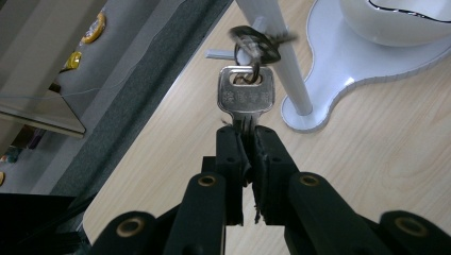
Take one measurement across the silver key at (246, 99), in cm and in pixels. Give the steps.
Real size: about 3.5 cm
Edge pixels: (246, 66), (246, 136)
Apparent size = 136 - 66 = 70 px
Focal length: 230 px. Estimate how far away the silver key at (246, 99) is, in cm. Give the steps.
Distance = focal length * real size / apparent size = 230 * 3.5 / 70 = 11.5 cm
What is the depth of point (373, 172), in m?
0.25
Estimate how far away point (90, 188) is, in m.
1.41
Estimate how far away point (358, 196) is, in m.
0.25
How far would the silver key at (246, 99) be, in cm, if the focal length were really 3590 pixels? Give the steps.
Distance = focal length * real size / apparent size = 3590 * 3.5 / 70 = 179.5 cm
